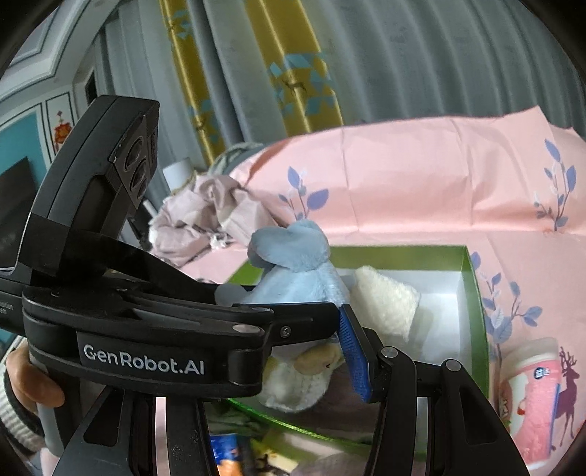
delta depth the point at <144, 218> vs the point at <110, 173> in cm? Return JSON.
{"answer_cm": 102.0}
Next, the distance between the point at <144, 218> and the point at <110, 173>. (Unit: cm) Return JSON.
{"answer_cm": 128.7}
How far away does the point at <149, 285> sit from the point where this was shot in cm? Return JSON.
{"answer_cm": 10.7}
